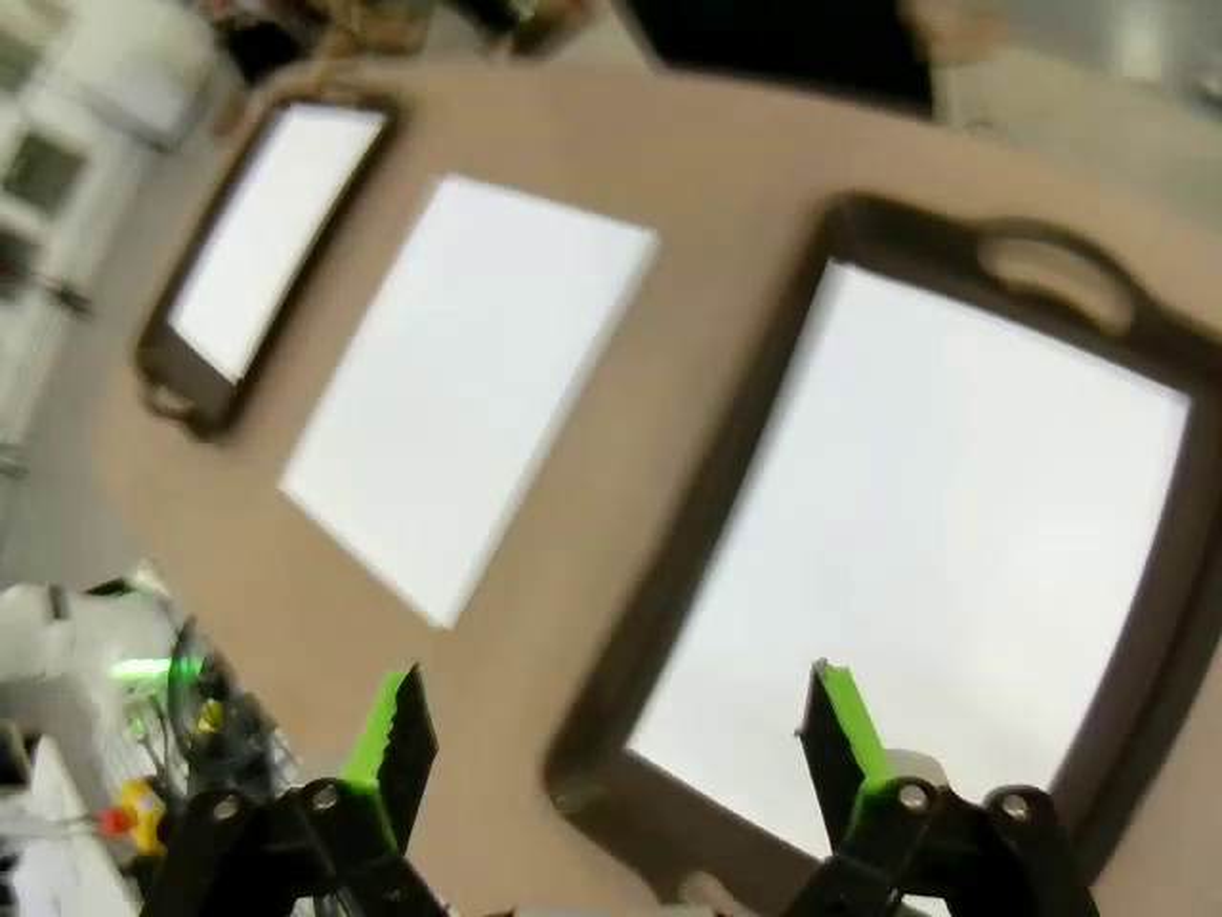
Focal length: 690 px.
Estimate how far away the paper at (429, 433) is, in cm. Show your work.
Actual size ≈ 29.6 cm
Edges: (361, 560), (553, 204)
Apparent size = √((553 - 361)² + (560 - 204)²) = 404 px
Depth = focal length × actual size / apparent size = 690 × 29.6 / 404 = 50.6 cm
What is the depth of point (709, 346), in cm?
40.2
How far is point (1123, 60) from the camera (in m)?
1.09
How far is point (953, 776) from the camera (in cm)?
29.2
